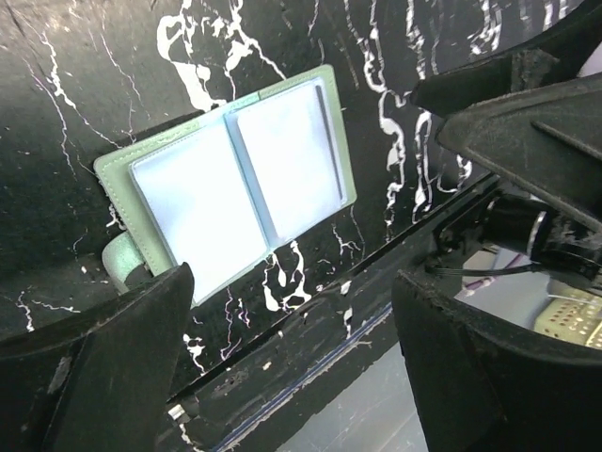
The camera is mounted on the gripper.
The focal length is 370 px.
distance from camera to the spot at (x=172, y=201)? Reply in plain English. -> Along the camera's viewing axis, the spot at (x=172, y=201) is 7.7 inches out.
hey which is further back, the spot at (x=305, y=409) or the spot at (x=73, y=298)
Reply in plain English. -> From the camera's viewpoint, the farther of the spot at (x=305, y=409) and the spot at (x=73, y=298) is the spot at (x=305, y=409).
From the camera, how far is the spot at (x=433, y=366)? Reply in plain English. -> From where the picture was taken, the spot at (x=433, y=366) is about 4.1 inches away.
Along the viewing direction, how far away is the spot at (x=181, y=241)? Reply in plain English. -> The spot at (x=181, y=241) lies at roughly 8.0 inches from the camera.
